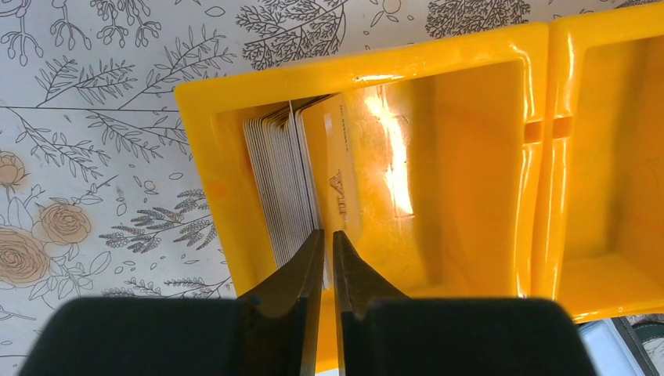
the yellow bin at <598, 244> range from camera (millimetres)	227
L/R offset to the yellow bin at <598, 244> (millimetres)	183 to the right
